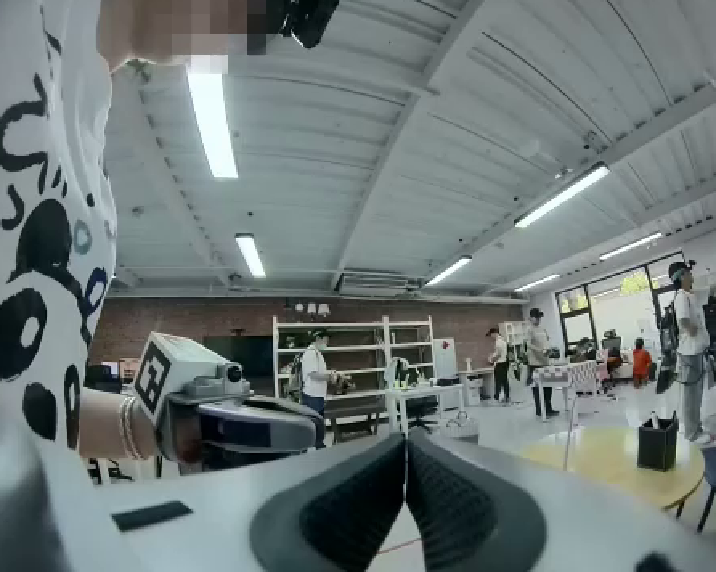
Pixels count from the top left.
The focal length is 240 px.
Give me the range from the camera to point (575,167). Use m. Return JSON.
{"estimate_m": 1.99}
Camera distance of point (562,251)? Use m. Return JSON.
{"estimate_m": 3.84}
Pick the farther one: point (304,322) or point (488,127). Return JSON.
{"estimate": "point (304,322)"}
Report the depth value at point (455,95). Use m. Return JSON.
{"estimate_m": 1.58}
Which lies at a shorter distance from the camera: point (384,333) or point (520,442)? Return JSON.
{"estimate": "point (520,442)"}
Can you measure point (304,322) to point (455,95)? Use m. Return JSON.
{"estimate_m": 4.16}
